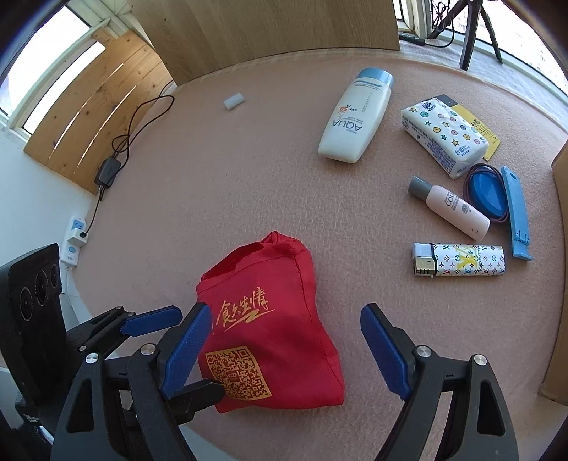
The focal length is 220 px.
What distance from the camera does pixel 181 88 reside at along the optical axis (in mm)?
411

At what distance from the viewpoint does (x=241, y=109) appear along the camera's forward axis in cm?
26.3

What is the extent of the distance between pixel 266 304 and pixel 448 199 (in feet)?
0.48

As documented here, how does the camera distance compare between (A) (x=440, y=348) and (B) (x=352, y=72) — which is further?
(B) (x=352, y=72)

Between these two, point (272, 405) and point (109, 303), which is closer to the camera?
point (272, 405)

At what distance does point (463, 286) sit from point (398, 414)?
0.339 ft

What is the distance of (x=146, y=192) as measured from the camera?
285mm

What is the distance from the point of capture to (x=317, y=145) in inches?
7.72

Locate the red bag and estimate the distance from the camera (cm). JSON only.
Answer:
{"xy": [270, 330], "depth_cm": 11.2}

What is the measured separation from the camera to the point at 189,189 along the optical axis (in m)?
0.24

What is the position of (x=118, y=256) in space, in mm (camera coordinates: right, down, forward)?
(-259, 16, 269)

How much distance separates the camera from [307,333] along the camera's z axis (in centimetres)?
11.2

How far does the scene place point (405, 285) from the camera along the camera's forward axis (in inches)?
5.33

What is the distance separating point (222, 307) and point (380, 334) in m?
0.09

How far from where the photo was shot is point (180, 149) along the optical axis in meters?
0.29

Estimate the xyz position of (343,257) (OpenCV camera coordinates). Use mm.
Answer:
(43, 8, 157)

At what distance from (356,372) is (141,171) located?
42.5 cm
